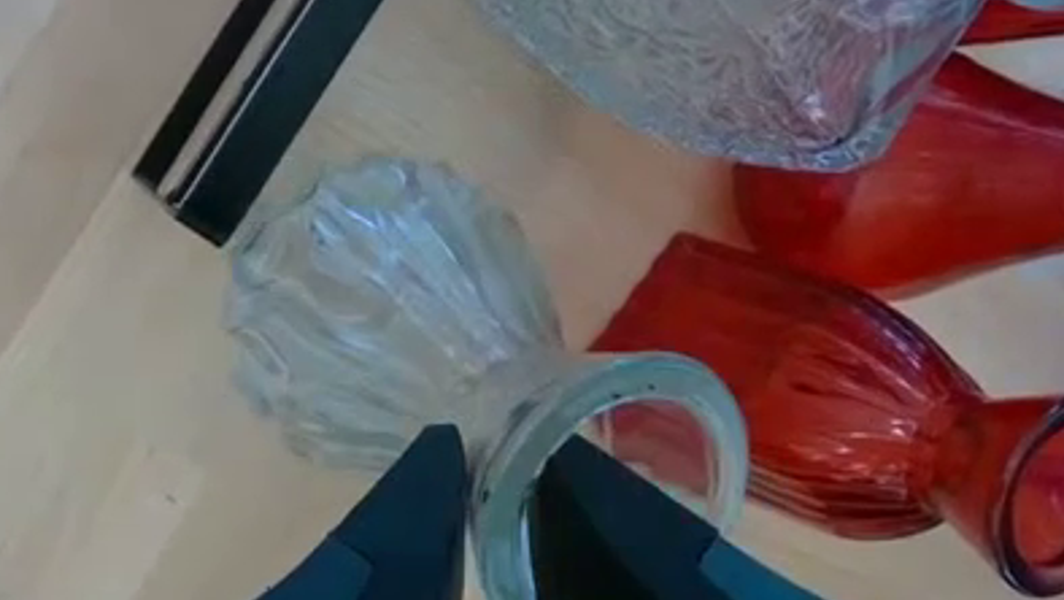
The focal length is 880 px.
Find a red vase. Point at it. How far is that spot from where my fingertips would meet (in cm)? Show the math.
Where the fingertips would meet: pixel (488, 460), depth ≈ 11.0 cm
Red vase: pixel (889, 450), depth ≈ 17.4 cm
Forward = object depth - fingertip depth = 17.4 - 11.0 = 6.4 cm
Right of the fingertips ≈ 8.7 cm
Down from the fingertips ≈ 1.0 cm
Straight-line distance = √(forward² + right² + down²) = √(6.4² + 8.7² + 1.0²) = 10.8 cm
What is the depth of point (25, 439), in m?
0.331
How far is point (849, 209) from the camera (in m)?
0.204
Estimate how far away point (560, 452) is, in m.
0.095
